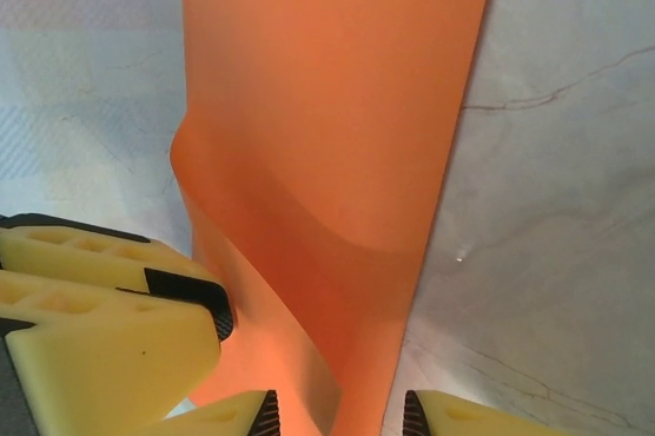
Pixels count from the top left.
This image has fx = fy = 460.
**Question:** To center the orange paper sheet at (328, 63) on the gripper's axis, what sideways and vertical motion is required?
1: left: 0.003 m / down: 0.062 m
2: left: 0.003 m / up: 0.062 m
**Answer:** 2

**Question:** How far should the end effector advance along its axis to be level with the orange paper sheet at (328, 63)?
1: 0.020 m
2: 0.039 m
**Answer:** 2

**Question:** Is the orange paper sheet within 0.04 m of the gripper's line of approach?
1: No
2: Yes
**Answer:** 1

